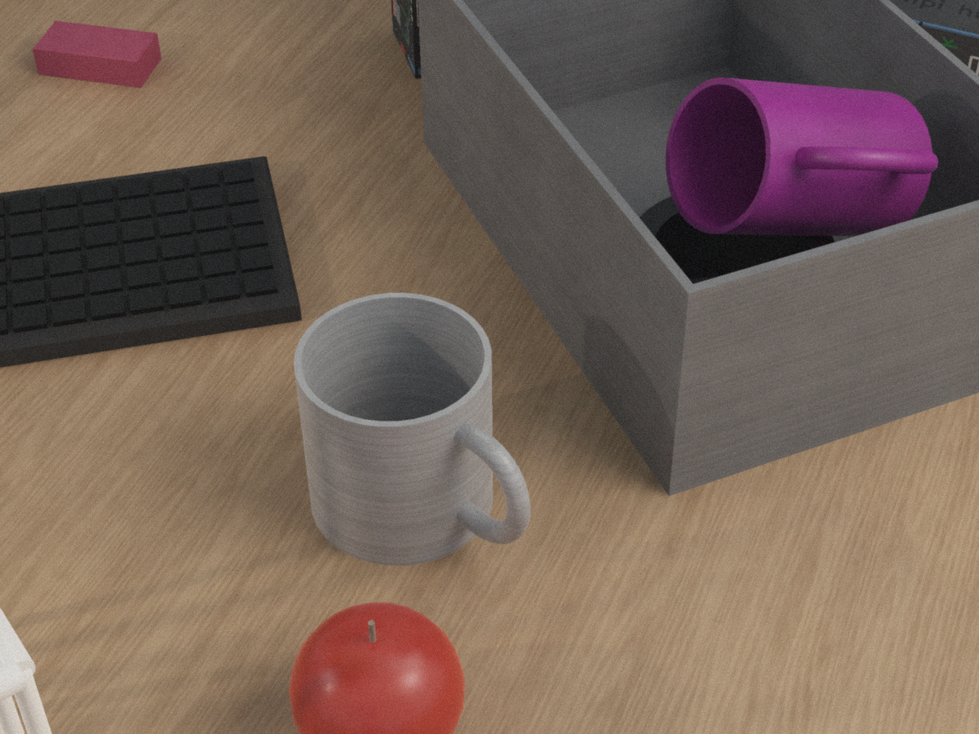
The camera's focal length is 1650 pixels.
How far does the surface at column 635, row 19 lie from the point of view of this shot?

Roughly 94.7 centimeters.

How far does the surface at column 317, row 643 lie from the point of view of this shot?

Roughly 61.7 centimeters.

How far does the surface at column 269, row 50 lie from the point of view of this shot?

Roughly 102.1 centimeters.

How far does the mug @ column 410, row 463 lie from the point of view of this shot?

Roughly 67.4 centimeters.

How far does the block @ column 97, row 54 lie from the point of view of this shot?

Roughly 98.3 centimeters.

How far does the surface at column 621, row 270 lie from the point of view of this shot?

Roughly 72.3 centimeters.

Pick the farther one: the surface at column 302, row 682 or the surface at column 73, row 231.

The surface at column 73, row 231.

